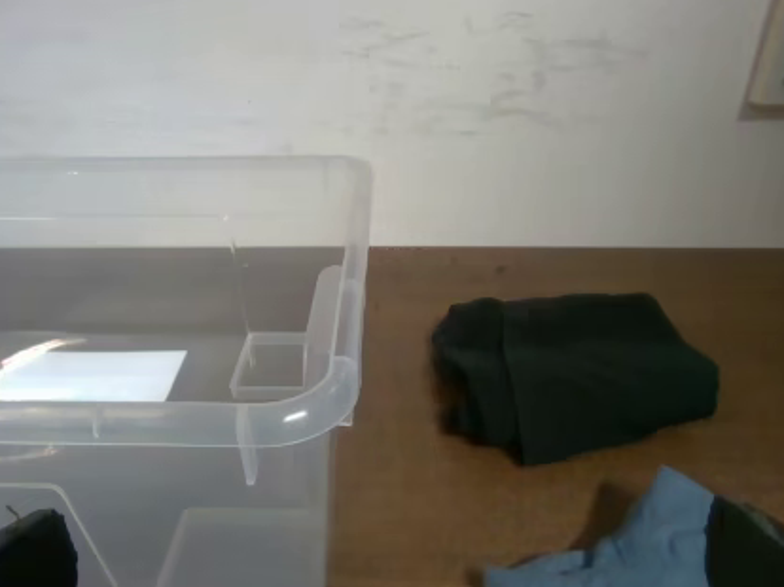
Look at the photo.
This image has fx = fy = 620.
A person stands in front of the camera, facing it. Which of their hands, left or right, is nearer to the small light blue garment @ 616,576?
Left.
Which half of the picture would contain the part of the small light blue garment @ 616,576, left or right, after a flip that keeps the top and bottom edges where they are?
Left.
